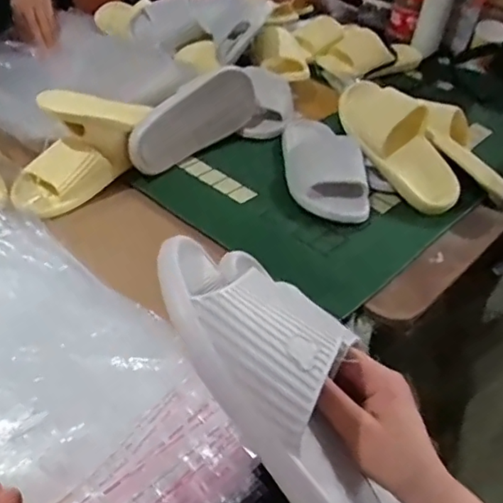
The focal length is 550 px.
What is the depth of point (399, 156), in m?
0.82
